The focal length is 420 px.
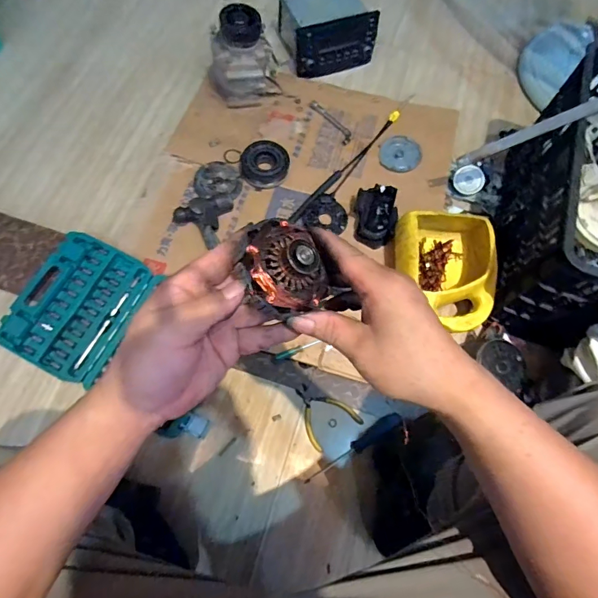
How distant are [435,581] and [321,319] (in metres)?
0.24

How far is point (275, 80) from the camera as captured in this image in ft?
3.38

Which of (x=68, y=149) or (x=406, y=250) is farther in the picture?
(x=68, y=149)

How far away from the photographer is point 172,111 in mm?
1004

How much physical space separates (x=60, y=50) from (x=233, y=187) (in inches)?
25.29

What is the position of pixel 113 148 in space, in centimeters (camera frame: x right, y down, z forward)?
(-43.8, -35.6, 97.3)

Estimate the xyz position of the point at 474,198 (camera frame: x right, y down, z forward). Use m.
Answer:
(0.403, -0.231, 0.960)

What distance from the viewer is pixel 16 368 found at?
0.76m

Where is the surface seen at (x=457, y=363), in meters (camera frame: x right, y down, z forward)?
(0.102, 0.041, 0.270)

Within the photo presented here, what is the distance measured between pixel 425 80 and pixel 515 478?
110.8 cm

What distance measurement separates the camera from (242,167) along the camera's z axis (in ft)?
3.03

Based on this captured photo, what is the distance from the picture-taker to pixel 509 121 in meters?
1.06

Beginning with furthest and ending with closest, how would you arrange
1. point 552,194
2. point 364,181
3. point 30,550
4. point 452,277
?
point 364,181, point 452,277, point 552,194, point 30,550

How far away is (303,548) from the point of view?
69.0 cm

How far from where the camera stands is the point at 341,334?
29.1cm

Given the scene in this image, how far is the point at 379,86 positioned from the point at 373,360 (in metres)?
1.01

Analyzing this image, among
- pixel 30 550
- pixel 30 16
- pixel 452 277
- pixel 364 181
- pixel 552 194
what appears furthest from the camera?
pixel 30 16

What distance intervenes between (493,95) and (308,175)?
58.9 cm

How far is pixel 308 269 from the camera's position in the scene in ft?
0.98

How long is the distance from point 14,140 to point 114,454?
1008 millimetres

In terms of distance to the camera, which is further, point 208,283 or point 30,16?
point 30,16

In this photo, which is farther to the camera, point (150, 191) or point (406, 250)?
point (150, 191)

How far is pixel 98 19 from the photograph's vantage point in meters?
1.09
